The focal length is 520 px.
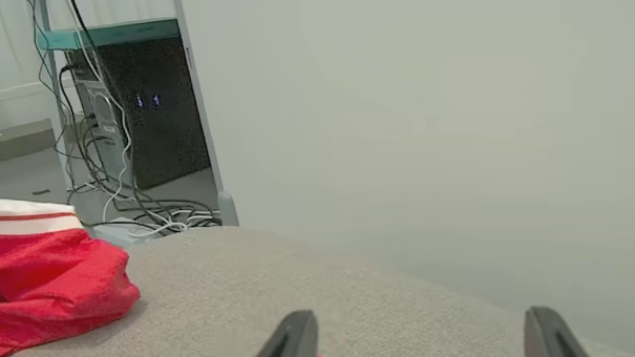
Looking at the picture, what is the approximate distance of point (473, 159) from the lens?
661 mm

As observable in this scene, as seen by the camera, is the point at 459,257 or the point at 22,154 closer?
the point at 459,257

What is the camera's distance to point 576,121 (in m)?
0.55

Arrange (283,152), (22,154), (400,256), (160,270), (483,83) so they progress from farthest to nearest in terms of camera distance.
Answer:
(22,154) > (283,152) > (400,256) > (483,83) > (160,270)

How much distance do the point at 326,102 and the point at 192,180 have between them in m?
1.04

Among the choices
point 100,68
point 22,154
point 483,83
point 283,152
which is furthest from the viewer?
point 22,154

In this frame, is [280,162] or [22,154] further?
[22,154]

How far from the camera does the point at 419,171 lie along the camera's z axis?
0.73 m

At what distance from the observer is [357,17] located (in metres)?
0.74

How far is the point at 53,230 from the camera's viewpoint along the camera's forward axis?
43.7 cm

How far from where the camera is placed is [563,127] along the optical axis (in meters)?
0.56

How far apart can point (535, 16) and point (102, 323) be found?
0.51 meters

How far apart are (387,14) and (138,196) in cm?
116.0

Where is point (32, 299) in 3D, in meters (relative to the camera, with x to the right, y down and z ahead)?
(-0.203, 0.089, 0.402)

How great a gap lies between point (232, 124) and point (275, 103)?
0.461 ft

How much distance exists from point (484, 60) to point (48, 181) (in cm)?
165.5

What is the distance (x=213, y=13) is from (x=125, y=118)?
80.2 cm

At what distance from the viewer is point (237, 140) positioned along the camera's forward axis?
102.2 cm

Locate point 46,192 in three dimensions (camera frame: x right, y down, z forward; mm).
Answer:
(-821, 56, 1778)

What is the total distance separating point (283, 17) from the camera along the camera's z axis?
2.751 ft

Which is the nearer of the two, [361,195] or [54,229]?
[54,229]

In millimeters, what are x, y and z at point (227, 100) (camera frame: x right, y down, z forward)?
(-154, -133, 1006)

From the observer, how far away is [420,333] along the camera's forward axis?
1.187ft
